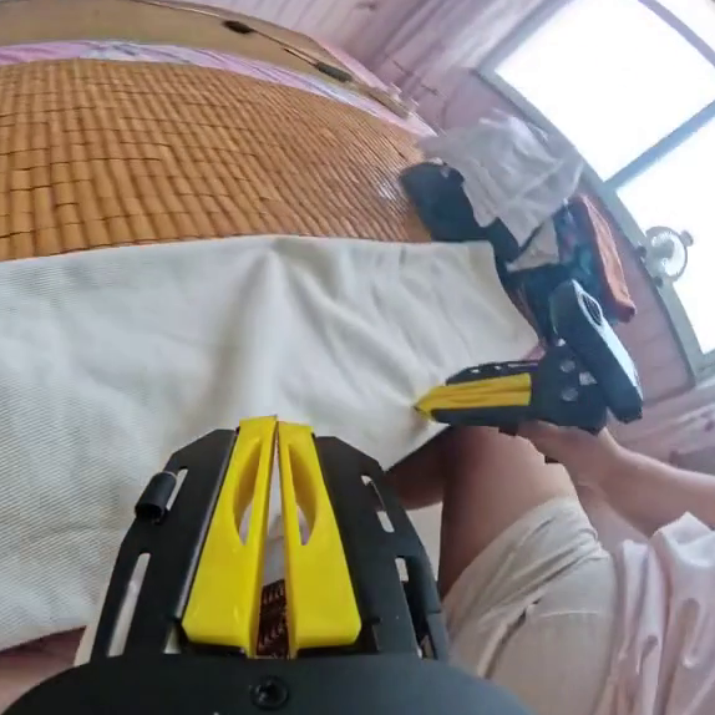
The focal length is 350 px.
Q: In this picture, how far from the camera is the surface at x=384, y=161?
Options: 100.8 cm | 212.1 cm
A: 100.8 cm
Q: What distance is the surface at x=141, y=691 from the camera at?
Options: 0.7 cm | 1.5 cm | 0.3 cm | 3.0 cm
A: 3.0 cm
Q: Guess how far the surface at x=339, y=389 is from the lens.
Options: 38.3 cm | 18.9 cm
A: 38.3 cm
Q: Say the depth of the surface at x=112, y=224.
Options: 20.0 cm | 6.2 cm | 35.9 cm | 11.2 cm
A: 35.9 cm
